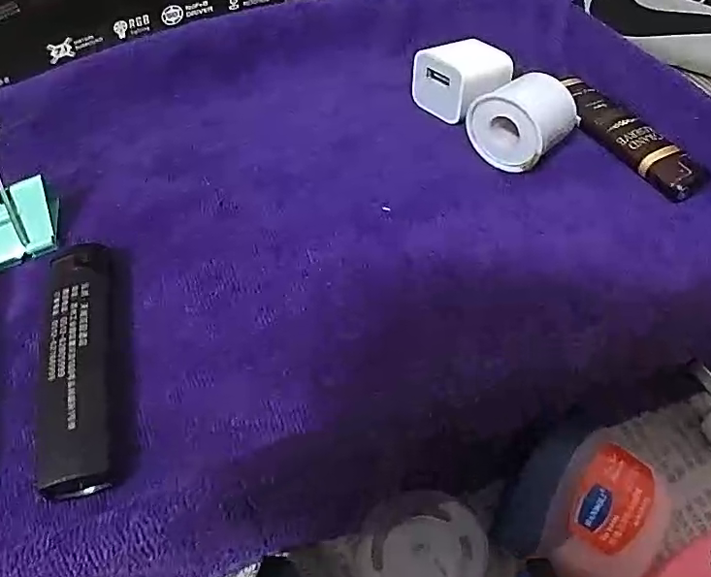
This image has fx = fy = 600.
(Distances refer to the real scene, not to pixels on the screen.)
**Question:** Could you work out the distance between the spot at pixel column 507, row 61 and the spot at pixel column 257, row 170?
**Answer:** ~10.5 centimeters

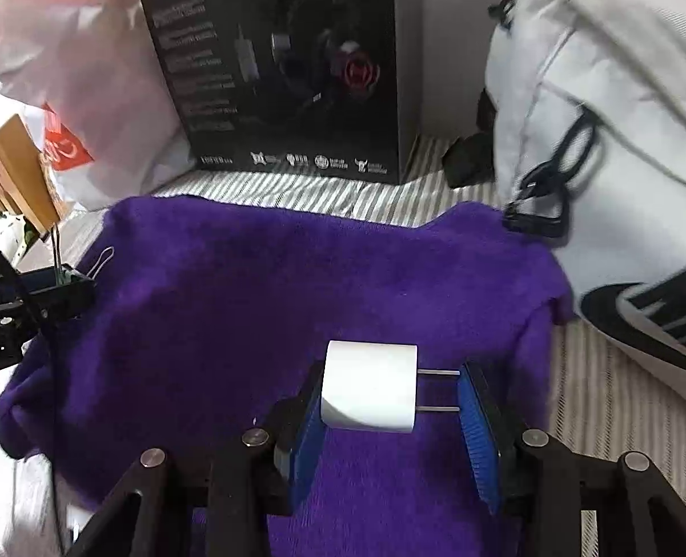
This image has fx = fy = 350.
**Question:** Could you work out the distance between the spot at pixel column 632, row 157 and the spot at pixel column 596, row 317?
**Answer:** ~8.9 centimeters

